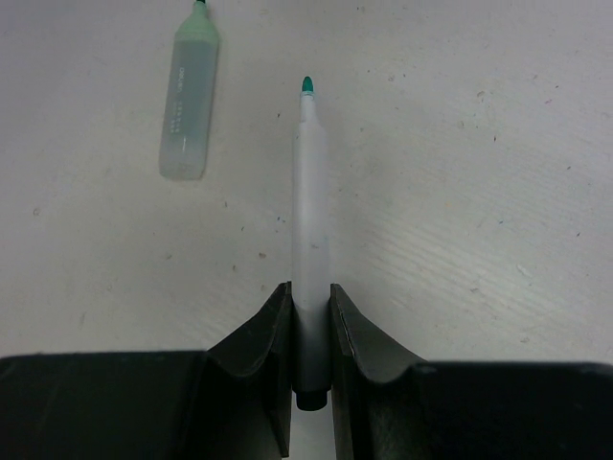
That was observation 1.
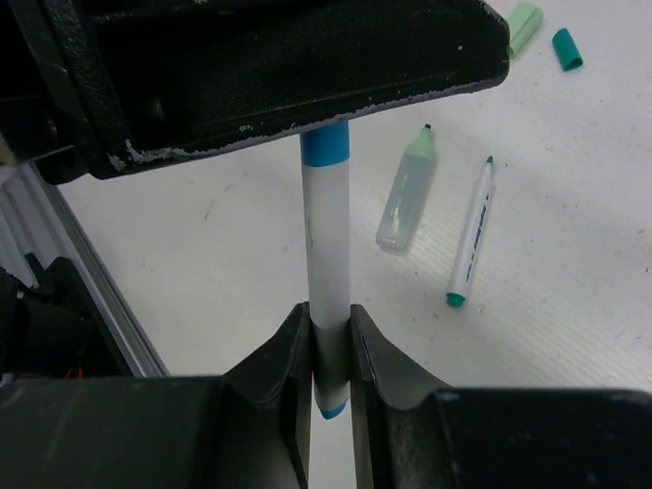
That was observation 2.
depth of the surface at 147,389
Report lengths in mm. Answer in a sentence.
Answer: In this image, the depth of the surface at 147,389 is roughly 34mm.
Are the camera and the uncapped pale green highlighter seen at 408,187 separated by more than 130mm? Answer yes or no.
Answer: Yes.
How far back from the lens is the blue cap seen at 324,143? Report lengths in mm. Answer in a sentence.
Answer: The distance from the camera to the blue cap seen at 324,143 is 91mm.
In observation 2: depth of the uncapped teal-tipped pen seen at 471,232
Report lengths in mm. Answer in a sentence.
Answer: From where the picture was taken, the uncapped teal-tipped pen seen at 471,232 is about 272mm away.
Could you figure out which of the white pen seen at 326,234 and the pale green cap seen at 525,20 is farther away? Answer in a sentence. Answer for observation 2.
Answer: Of the two, the white pen seen at 326,234 and the pale green cap seen at 525,20, the farther is the pale green cap.
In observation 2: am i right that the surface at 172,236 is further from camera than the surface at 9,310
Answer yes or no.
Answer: Yes.
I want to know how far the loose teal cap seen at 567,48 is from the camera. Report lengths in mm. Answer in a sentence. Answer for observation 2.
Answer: The depth of the loose teal cap seen at 567,48 is 287mm.
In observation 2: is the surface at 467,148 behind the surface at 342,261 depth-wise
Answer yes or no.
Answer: Yes.
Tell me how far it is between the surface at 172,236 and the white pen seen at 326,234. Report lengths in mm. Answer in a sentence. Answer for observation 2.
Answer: The estimated distance from the white pen seen at 326,234 to the surface at 172,236 is 326mm.
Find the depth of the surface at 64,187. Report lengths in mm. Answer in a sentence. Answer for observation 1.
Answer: The z-distance from the camera to the surface at 64,187 is 210mm.
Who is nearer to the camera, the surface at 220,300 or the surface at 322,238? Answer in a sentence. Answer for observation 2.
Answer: When the surface at 220,300 and the surface at 322,238 are compared by distance to the camera, the closer is the surface at 322,238.
